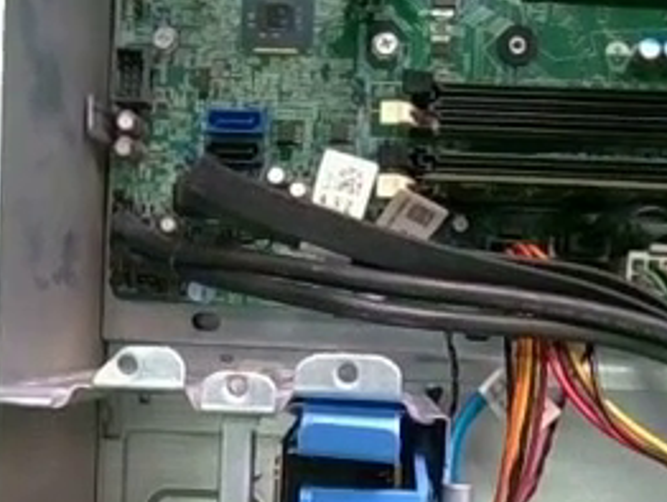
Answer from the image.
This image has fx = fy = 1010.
Along the camera's viewing axis, pixel (x=276, y=77) is 12 inches out.
Between pixel (x=579, y=365) and pixel (x=115, y=14), the one that lies farther from the camera is pixel (x=115, y=14).
Between pixel (x=459, y=329) and pixel (x=441, y=57), the one that comes first in depth is pixel (x=459, y=329).
Pixel (x=441, y=57) lies at a distance from pixel (x=19, y=54) of about 5 inches.
Measured in 3D, the distance from pixel (x=276, y=77) to pixel (x=309, y=263) is 4 inches.
As far as I can tell, pixel (x=19, y=54) is 10 inches from the camera.
From the viewpoint of this photo, pixel (x=309, y=263) is 9 inches away.
